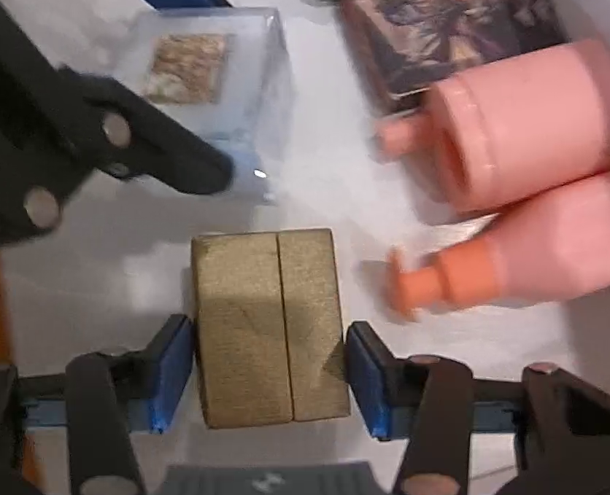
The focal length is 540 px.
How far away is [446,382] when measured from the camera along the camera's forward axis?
0.090 m

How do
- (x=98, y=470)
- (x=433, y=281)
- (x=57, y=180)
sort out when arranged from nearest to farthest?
(x=98, y=470) → (x=57, y=180) → (x=433, y=281)

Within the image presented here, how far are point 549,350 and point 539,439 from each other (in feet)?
0.429

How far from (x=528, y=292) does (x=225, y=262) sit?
0.321 feet

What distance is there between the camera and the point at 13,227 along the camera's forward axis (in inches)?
3.61

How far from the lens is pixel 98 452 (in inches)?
2.57

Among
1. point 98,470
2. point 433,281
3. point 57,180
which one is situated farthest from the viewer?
point 433,281

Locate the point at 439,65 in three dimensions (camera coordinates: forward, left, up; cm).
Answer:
(18.1, -4.7, 6.3)

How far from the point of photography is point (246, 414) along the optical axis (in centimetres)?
12.8

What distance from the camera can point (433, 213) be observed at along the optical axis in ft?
0.643

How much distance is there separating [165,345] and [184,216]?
0.316ft

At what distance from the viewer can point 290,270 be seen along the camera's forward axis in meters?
0.134

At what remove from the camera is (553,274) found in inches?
6.38

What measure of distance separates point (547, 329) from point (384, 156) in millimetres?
88

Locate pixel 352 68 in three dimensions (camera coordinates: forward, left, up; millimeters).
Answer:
(203, -19, 68)

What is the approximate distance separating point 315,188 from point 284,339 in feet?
0.269

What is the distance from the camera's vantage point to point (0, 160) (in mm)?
88

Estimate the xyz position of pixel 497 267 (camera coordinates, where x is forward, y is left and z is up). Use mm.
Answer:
(168, -61, -7)

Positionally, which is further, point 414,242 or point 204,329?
point 414,242

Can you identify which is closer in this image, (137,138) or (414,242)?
(137,138)

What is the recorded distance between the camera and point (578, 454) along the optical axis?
0.063m

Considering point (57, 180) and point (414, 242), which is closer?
point (57, 180)
